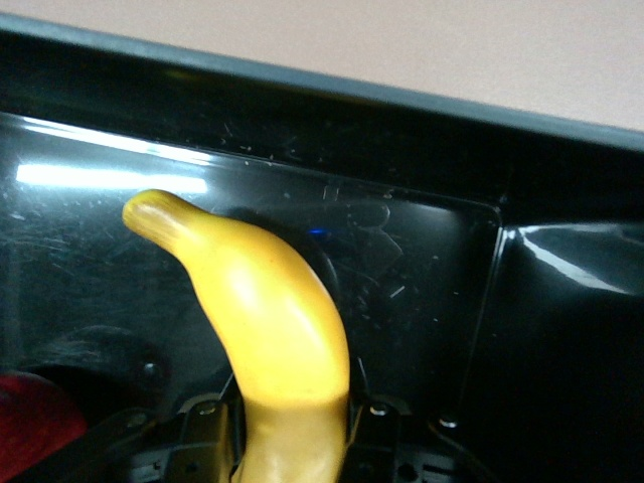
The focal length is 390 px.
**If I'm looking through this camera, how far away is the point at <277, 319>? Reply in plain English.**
The camera depth at the point at <277, 319> is 0.118 m.

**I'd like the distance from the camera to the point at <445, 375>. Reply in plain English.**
The camera depth at the point at <445, 375> is 0.185 m.

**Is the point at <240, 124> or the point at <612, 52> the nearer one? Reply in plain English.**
Between the point at <240, 124> and the point at <612, 52>, the one more in the foreground is the point at <240, 124>.

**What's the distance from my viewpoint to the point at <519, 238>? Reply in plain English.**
The camera's distance to the point at <519, 238> comes out to 0.169 m.

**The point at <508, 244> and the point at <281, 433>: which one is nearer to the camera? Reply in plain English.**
Of the point at <508, 244> and the point at <281, 433>, nearest the camera position is the point at <281, 433>.

